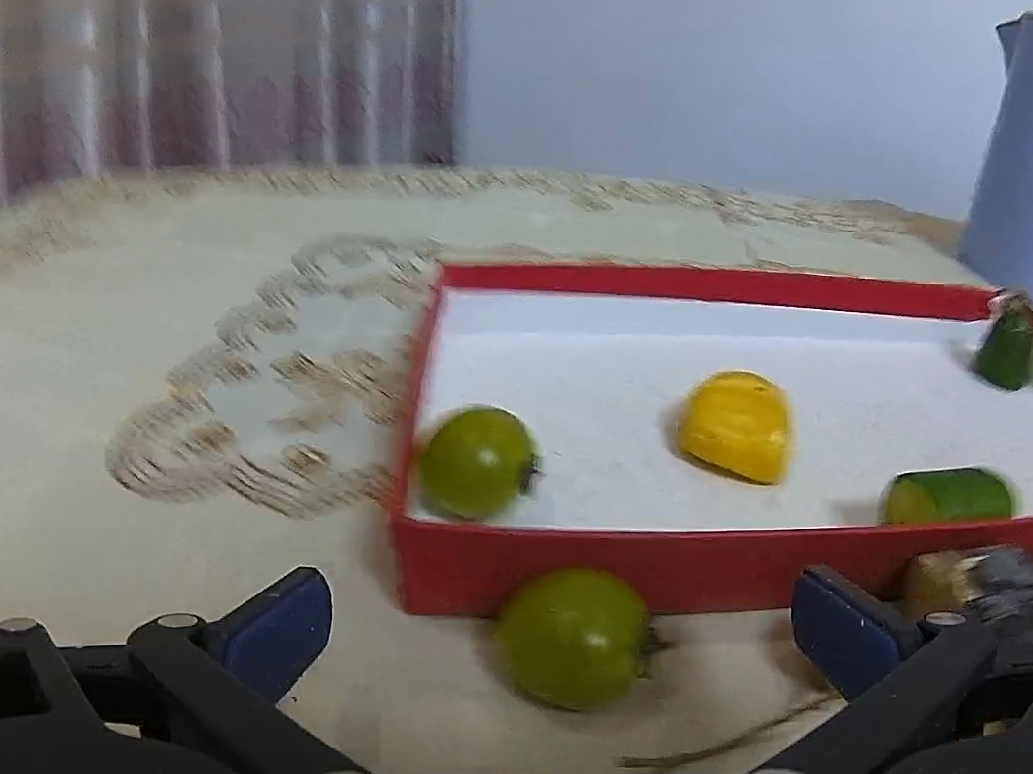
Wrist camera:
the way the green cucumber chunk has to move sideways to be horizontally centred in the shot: left.
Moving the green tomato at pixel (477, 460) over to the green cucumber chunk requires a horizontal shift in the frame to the right.
